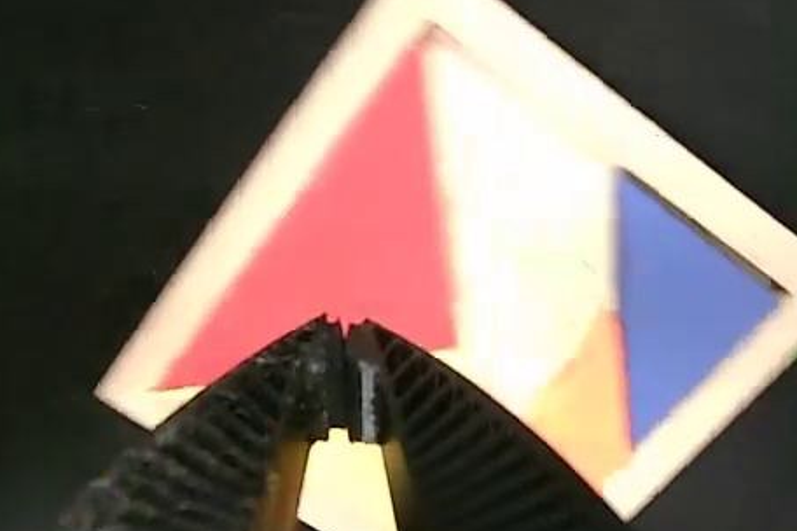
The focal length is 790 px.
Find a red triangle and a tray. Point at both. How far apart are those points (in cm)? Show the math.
Red triangle: at (346, 248), depth ~ 17.5 cm
Tray: at (280, 201), depth ~ 17.3 cm
Difference across the image ~ 1.8 cm
Depth difference = 17.5 - 17.3 = 0.2 cm
Distance = sqrt(difference across the image**2 + depth difference**2) = sqrt(1.8**2 + 0.2**2) = 1.8 cm
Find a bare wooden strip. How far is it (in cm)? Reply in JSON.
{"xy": [687, 175], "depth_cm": 16.9}
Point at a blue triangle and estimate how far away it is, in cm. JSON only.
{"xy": [679, 301], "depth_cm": 18.1}
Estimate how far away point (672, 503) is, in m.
0.20
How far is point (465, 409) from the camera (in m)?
0.11
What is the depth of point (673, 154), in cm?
16.8
